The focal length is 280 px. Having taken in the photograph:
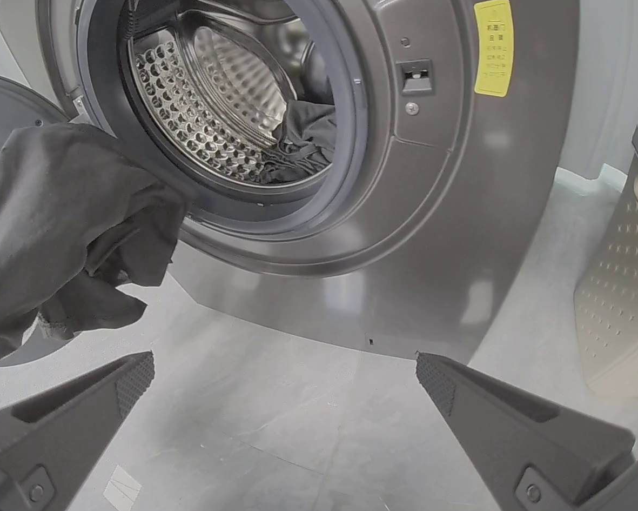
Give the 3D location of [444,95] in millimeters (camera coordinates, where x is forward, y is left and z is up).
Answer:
(151, -81, 95)

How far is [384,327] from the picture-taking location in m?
0.408

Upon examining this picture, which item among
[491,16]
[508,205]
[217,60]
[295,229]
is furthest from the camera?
[217,60]

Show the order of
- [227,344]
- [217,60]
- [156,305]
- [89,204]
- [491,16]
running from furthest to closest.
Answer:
[156,305] > [227,344] > [217,60] > [89,204] > [491,16]

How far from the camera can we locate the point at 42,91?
0.750 ft

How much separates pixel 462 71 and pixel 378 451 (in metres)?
0.499

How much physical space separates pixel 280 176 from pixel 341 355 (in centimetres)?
35.2

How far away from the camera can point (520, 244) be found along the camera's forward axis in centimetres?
21.7

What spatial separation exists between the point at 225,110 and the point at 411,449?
698 mm

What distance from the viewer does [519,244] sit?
21.7 cm

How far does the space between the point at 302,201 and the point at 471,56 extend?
23.1 cm

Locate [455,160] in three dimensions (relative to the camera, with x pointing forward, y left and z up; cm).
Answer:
(18.2, -9.7, 6.3)

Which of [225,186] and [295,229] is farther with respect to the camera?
[225,186]

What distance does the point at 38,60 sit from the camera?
189 mm

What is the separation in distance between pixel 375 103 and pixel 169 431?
25.60 inches

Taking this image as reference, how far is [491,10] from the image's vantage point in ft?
0.331

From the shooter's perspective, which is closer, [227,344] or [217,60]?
[217,60]

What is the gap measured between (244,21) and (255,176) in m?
0.273

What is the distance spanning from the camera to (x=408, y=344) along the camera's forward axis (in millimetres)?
431

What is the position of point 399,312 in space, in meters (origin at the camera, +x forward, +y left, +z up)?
(0.362, -0.104, -0.074)

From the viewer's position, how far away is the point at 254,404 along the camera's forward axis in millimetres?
498

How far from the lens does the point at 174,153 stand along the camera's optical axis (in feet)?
1.156

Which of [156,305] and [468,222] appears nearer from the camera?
[468,222]
